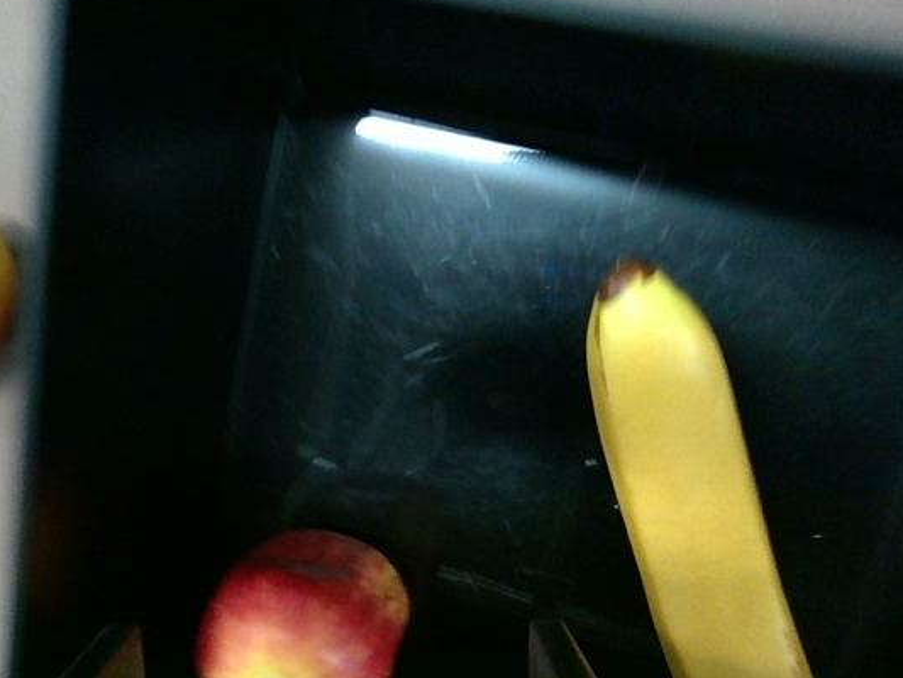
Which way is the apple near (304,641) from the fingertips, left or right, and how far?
Left 0.5 inches.
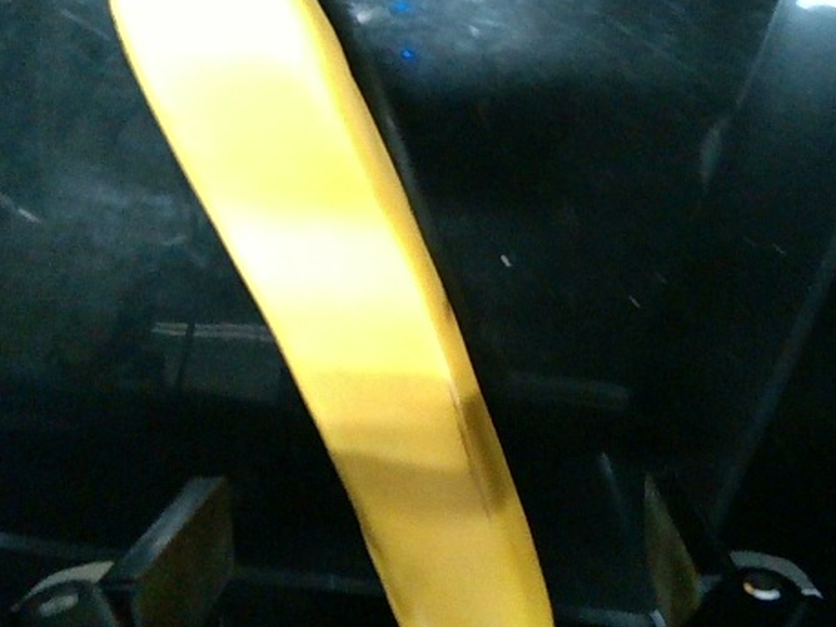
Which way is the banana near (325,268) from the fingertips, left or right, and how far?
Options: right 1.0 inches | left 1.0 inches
left 1.0 inches
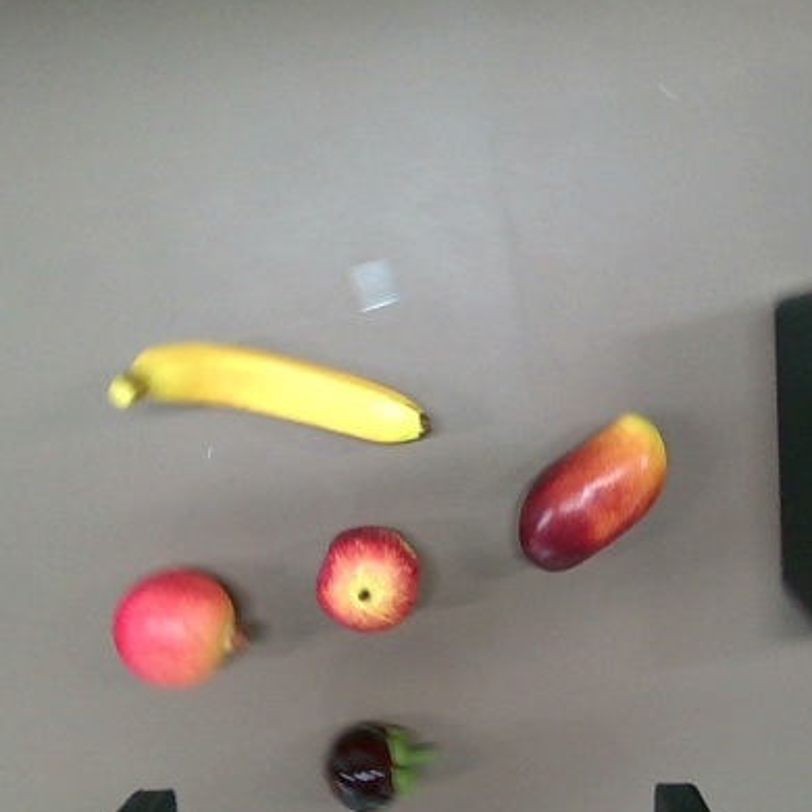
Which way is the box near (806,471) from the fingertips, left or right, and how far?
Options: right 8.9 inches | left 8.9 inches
right 8.9 inches
